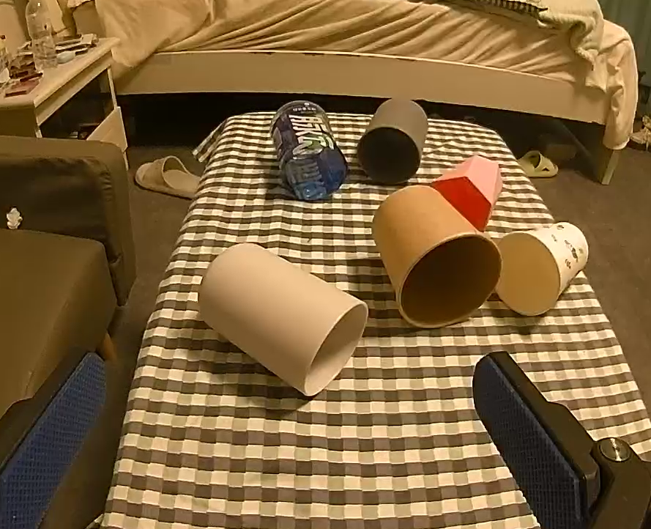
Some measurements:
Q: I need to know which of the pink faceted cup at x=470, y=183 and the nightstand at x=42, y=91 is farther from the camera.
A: The nightstand
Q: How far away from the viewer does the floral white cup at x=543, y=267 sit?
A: 325 mm
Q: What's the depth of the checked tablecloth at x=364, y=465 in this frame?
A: 261 mm
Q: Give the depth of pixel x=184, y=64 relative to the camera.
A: 1226 mm
